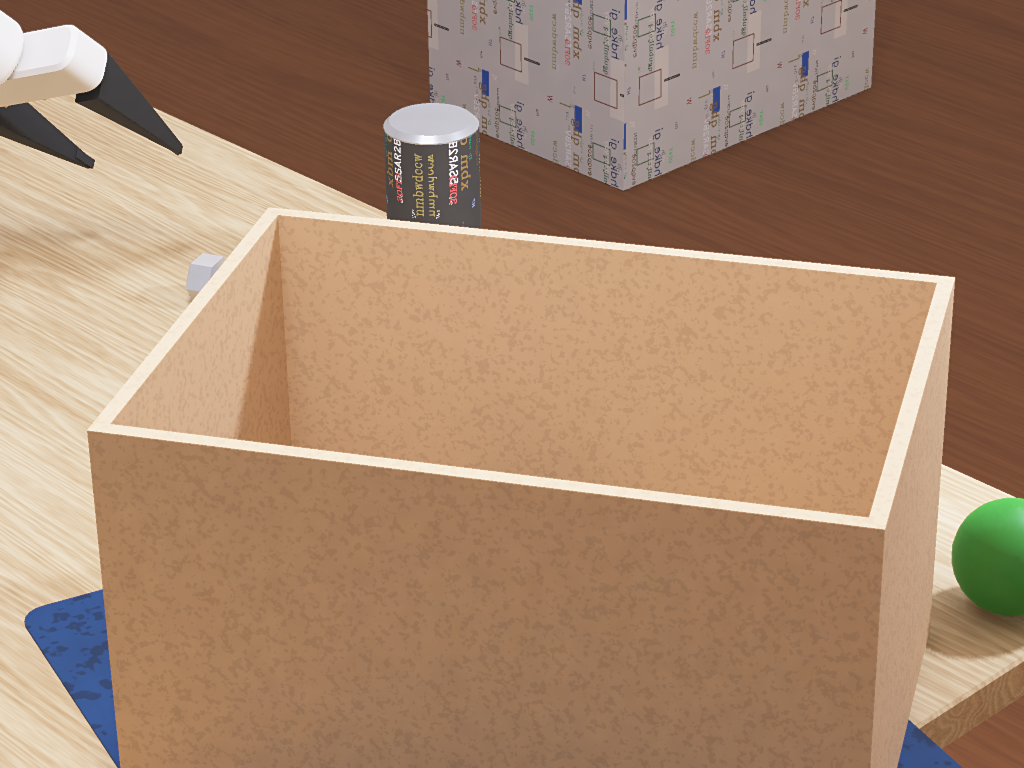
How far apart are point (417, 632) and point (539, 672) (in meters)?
0.061

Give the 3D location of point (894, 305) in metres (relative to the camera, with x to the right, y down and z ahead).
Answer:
(0.201, -0.041, 1.441)

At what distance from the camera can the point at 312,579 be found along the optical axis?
130.7 cm

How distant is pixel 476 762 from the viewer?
133.3cm

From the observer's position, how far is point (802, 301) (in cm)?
145.4

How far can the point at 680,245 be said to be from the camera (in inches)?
139.93

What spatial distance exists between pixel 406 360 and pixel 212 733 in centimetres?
26.7

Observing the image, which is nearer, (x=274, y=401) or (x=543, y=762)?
(x=543, y=762)

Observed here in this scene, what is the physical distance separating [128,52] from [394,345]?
8.991 feet

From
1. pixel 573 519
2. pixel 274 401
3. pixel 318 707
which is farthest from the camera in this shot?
pixel 274 401

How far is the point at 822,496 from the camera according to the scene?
1.506 metres

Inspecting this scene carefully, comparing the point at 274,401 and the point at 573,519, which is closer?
the point at 573,519

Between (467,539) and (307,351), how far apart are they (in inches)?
12.03

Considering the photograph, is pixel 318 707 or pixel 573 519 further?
pixel 318 707

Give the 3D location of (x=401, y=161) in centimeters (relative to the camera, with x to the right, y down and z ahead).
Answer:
(-7.6, -15.2, 187.1)

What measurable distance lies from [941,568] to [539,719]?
1.231 ft

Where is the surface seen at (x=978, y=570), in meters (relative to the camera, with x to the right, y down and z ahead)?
(0.259, 0.104, 1.521)

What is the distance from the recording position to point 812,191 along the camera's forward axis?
3.698m

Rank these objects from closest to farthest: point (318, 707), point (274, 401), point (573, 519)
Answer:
point (573, 519), point (318, 707), point (274, 401)

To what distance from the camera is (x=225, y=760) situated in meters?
1.374

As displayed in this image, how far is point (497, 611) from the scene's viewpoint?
128.8 cm

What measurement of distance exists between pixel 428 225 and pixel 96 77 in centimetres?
38.3

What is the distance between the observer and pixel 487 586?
1283 mm
